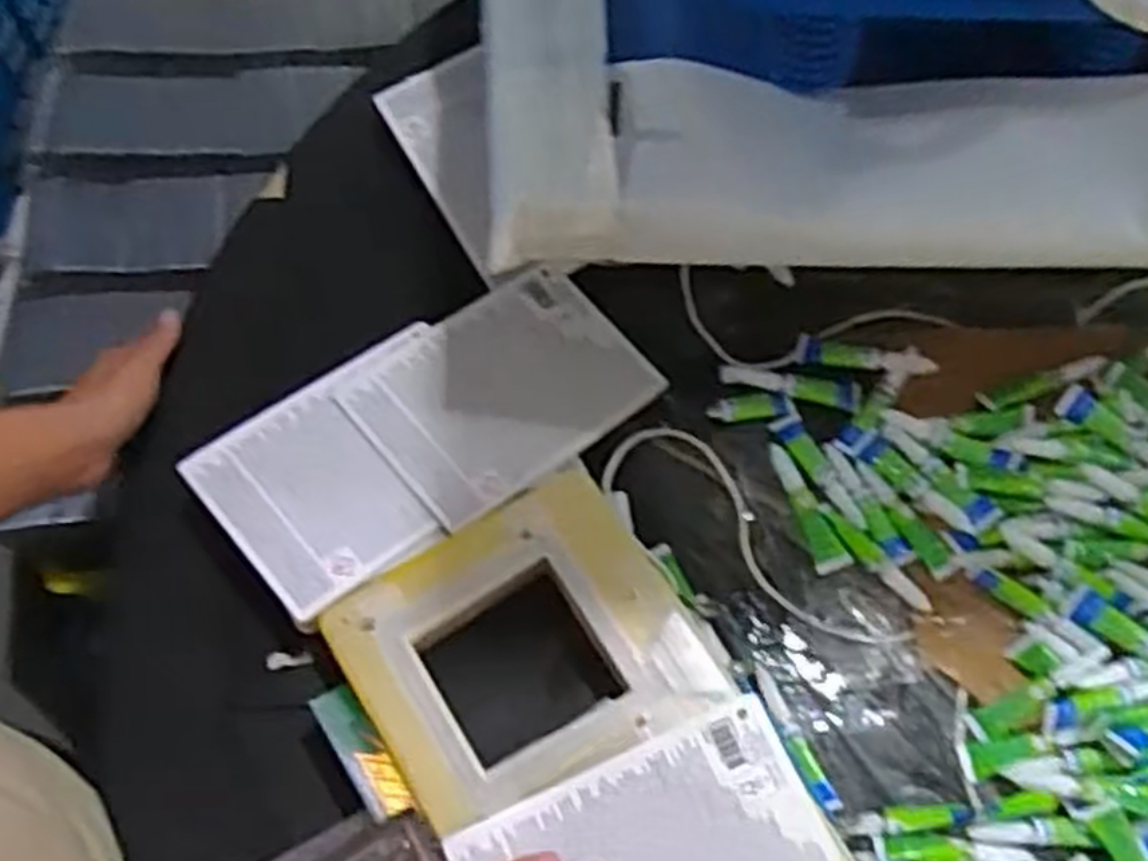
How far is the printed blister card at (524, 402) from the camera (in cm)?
62.9
